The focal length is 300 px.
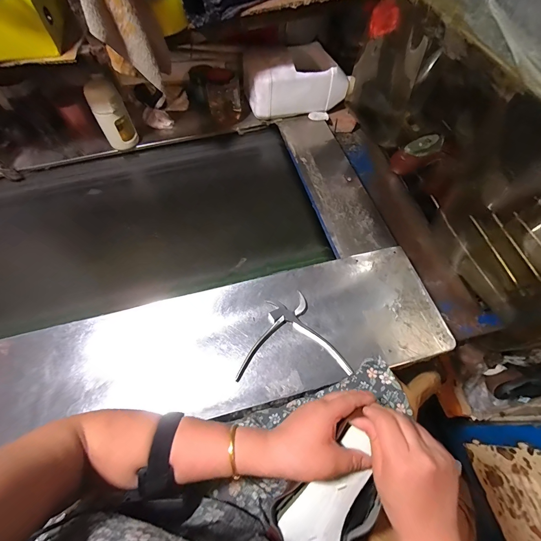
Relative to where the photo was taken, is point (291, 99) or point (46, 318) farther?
point (291, 99)

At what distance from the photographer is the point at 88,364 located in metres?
0.52

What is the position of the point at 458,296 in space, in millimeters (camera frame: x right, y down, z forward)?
(403, 56, 645)

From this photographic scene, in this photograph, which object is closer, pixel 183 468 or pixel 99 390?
pixel 183 468

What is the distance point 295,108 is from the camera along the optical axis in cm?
84.2

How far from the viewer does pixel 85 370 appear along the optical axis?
515 mm

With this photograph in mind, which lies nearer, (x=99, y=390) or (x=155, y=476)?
(x=155, y=476)

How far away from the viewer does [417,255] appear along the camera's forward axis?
0.71 metres

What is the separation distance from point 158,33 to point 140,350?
575 mm

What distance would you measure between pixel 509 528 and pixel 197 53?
5.001ft

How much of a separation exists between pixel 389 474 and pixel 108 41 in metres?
0.71

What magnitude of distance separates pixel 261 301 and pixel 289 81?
59.0cm

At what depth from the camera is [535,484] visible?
2.169 ft

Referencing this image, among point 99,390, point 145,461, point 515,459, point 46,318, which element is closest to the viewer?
point 145,461

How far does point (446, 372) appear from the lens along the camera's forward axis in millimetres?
879

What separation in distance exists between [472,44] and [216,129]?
2.076ft

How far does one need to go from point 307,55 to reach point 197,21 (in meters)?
0.41

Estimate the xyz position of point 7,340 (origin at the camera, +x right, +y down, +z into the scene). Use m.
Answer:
(-0.462, 0.122, 0.527)

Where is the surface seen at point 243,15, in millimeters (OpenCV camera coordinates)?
(-53, -501, 591)

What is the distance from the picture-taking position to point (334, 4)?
2.547 feet

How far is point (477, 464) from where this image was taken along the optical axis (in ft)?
2.75

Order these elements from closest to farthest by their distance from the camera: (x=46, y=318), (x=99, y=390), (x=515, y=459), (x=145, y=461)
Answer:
1. (x=145, y=461)
2. (x=99, y=390)
3. (x=46, y=318)
4. (x=515, y=459)

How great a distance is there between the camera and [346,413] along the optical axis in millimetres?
349
